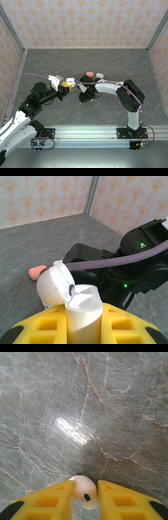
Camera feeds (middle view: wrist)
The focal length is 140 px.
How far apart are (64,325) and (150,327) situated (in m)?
0.039

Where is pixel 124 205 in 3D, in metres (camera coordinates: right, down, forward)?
(0.222, -0.303, 0.763)

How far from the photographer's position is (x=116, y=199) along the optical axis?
78.0 cm

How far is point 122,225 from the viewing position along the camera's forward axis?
0.809m

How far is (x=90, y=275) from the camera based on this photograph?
0.648 feet

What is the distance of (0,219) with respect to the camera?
0.566 metres

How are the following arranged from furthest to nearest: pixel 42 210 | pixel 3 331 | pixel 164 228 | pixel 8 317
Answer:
1. pixel 42 210
2. pixel 8 317
3. pixel 3 331
4. pixel 164 228

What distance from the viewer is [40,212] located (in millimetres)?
691

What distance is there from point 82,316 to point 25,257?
0.454 metres

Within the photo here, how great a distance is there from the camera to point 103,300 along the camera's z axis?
234 millimetres

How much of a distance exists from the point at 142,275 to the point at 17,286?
0.339 metres

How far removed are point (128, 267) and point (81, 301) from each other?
5.63 inches

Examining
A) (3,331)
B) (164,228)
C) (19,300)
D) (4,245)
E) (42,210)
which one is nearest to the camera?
(164,228)

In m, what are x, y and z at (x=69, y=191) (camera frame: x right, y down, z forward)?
(-0.080, -0.373, 0.750)

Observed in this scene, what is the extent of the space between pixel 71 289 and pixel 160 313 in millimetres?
453

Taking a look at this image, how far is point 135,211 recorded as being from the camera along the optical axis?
0.733 meters

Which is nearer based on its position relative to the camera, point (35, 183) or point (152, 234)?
point (152, 234)

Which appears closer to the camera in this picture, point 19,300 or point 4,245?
point 19,300

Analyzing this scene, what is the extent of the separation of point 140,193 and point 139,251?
636mm

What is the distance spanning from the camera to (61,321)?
67 millimetres

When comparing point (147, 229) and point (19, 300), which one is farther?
point (19, 300)

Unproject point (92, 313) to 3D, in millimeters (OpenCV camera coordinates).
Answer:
(4, 27, 69)

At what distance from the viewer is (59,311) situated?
0.079 m
